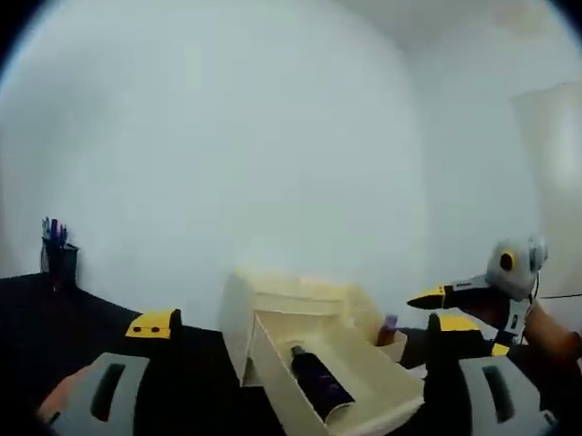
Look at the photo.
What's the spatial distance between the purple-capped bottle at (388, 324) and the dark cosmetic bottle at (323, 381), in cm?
27.5 cm

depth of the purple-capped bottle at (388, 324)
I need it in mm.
366 mm

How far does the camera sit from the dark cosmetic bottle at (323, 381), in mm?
159 mm

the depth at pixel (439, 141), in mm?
717 mm

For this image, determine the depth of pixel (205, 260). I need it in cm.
41.4 cm

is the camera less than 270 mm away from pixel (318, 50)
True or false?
false

